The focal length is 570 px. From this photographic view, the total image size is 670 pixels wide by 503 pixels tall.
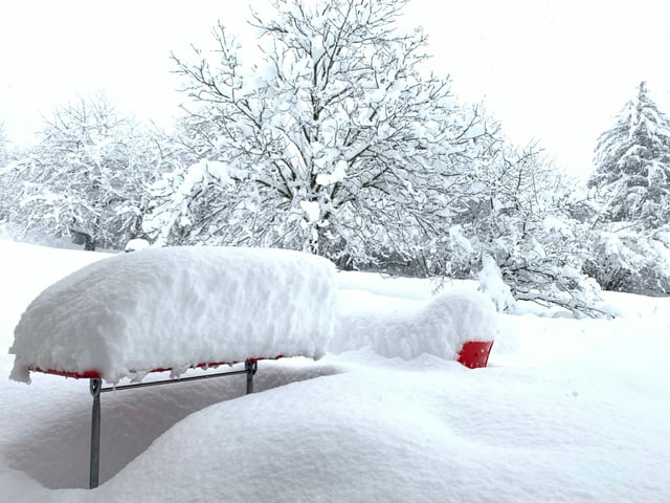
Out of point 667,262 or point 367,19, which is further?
point 667,262

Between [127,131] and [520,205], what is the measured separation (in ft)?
93.4

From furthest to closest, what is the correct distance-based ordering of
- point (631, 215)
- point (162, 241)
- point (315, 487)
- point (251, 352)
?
point (631, 215)
point (162, 241)
point (251, 352)
point (315, 487)

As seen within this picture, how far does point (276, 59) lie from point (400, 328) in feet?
22.1

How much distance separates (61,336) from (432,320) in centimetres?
343

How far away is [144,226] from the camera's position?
10.2 m

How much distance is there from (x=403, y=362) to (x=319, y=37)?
23.7ft

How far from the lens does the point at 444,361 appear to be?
5328 mm

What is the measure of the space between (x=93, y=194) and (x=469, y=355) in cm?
2996

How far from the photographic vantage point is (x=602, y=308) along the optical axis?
12.4 metres

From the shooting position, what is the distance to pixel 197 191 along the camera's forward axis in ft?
34.8

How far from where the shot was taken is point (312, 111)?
11.1 m

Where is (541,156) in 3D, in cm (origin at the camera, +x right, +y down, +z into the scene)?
(829, -380, 2298)

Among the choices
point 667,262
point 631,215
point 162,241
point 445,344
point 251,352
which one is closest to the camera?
point 251,352

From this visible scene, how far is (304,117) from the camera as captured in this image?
10.6m

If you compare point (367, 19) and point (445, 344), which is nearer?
point (445, 344)

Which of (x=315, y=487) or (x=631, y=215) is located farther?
(x=631, y=215)

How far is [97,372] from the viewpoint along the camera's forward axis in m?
3.05

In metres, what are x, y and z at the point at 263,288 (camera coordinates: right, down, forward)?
(-0.47, 0.25, 3.78)

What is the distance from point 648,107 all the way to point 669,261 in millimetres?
10216

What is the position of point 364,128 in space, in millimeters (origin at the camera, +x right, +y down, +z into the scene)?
(539, -2221, 10344)

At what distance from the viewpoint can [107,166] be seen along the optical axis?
31750mm

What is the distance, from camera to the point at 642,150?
26203 mm
